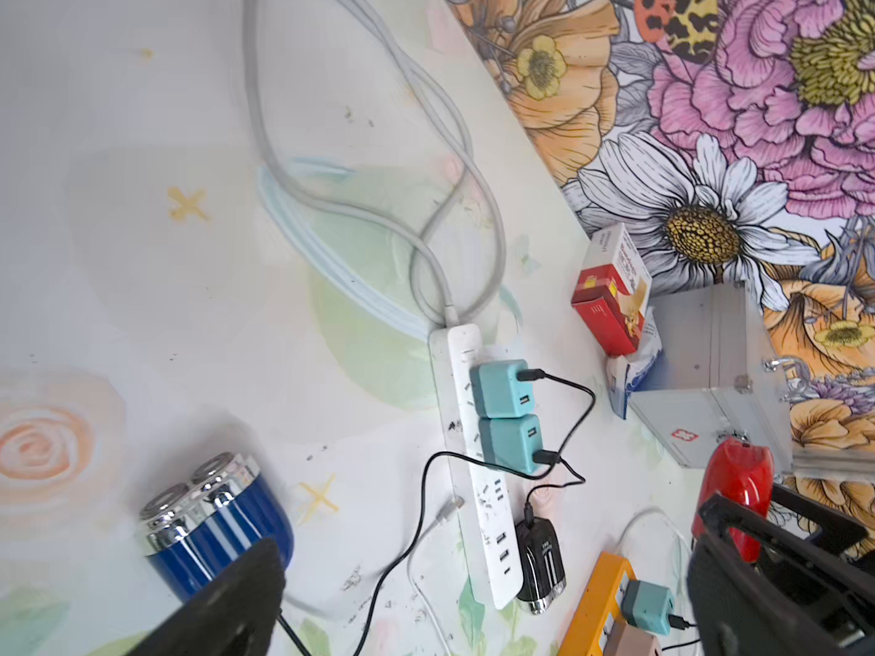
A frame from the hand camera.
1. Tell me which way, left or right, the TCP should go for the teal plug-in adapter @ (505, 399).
right
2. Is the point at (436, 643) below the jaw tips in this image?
yes
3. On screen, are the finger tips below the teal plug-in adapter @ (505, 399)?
yes
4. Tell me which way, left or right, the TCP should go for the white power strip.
left
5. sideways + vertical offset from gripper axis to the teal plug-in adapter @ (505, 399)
right 1.2 cm, down 10.6 cm
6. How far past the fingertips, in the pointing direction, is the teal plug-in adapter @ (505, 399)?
20.5 cm
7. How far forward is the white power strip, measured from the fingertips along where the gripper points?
23.9 cm
